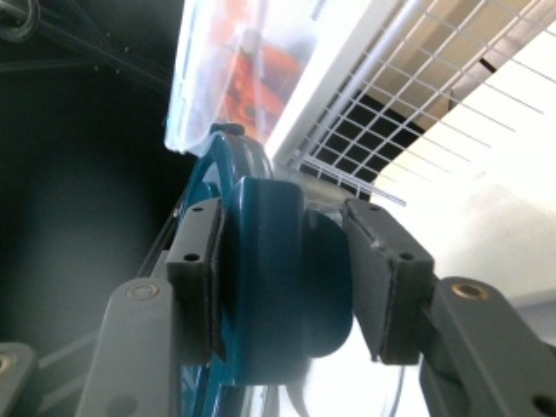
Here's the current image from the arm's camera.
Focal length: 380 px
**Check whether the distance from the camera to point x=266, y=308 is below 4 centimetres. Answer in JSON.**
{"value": false}

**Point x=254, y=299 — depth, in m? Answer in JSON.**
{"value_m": 0.086}

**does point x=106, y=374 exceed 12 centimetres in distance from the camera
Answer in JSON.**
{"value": false}

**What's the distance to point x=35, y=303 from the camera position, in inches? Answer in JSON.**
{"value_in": 48.2}

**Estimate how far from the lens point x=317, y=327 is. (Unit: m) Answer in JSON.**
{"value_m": 0.094}

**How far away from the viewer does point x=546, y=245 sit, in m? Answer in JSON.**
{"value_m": 0.253}

